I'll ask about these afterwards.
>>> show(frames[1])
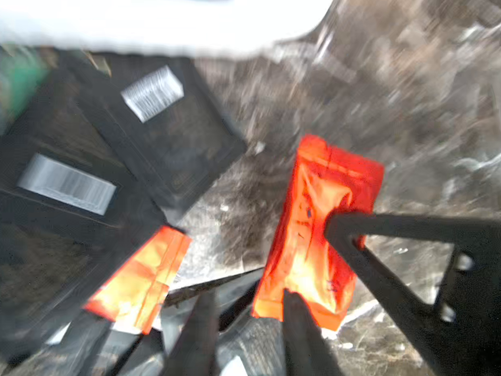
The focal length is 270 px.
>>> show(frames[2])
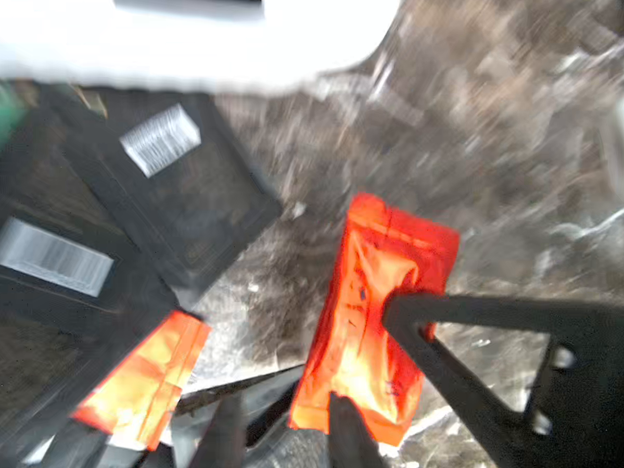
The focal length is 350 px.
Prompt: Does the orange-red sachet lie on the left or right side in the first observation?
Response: left

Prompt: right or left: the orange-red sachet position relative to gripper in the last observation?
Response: left

